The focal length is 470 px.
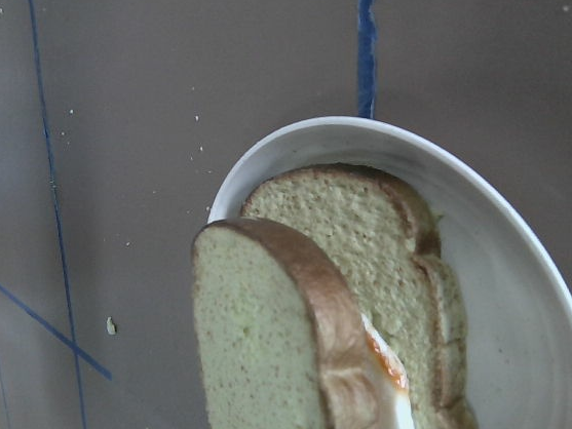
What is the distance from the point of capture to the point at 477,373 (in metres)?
0.184

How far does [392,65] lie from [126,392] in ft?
1.310

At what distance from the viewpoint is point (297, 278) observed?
0.485ft

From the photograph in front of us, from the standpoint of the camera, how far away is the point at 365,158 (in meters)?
0.195

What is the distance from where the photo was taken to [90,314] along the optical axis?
49.0 centimetres

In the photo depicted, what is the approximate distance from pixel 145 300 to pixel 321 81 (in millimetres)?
254

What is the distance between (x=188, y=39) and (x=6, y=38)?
0.363m

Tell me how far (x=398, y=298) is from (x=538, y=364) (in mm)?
53

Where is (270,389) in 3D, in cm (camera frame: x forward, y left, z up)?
(16.7, 0.5, -6.2)

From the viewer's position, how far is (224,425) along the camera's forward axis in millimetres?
206

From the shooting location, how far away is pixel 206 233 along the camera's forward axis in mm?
192

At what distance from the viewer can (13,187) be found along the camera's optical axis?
24.08 inches

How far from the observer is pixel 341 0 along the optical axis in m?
0.208

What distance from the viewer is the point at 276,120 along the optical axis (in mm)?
249

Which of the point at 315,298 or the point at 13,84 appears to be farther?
the point at 13,84

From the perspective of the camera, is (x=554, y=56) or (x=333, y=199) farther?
(x=333, y=199)

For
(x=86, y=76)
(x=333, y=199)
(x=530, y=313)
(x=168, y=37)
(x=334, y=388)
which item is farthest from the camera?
(x=86, y=76)

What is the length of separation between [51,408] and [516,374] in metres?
0.661

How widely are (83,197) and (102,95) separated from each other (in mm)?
111

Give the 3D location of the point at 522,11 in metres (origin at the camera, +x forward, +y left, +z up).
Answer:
(0.157, -0.079, 0.068)

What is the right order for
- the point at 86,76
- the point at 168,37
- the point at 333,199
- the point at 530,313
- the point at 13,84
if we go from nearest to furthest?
the point at 530,313 → the point at 333,199 → the point at 168,37 → the point at 86,76 → the point at 13,84

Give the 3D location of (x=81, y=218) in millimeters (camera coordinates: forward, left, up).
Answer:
(463, 198, -3)

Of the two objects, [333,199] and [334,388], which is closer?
[334,388]
